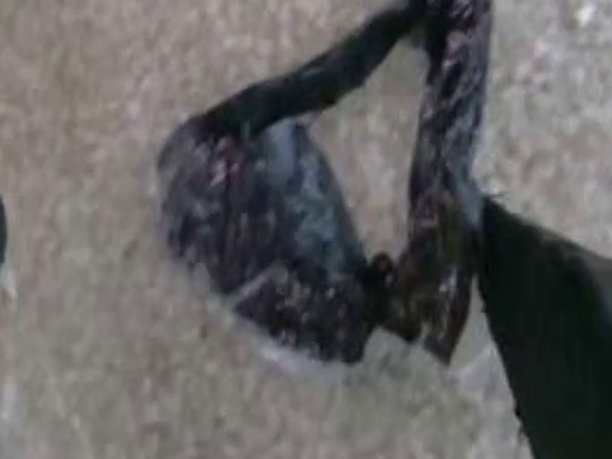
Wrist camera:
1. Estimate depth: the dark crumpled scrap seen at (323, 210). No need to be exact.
13 centimetres
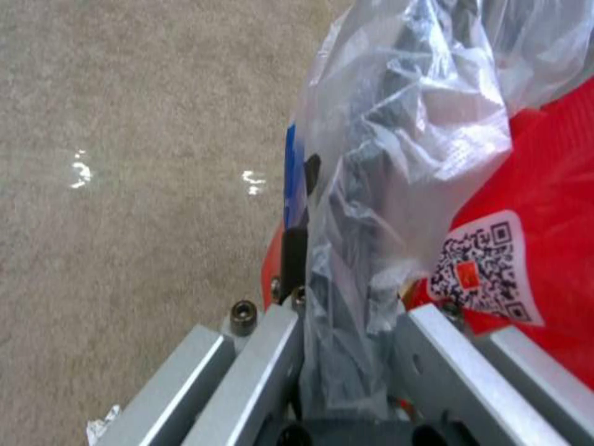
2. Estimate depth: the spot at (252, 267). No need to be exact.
42 centimetres
